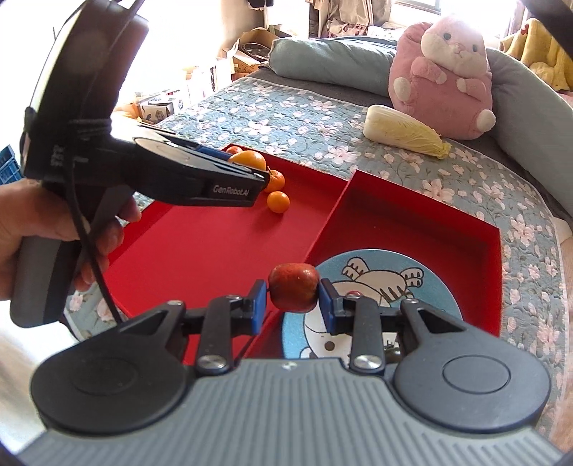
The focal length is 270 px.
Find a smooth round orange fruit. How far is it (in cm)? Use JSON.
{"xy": [277, 201], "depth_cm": 38.2}
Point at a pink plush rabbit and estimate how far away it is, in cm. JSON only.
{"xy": [440, 76], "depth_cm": 51.4}
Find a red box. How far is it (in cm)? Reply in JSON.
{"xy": [192, 254], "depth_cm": 34.1}
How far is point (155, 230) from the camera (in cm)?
36.6
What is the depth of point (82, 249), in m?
0.115
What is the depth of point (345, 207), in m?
0.390
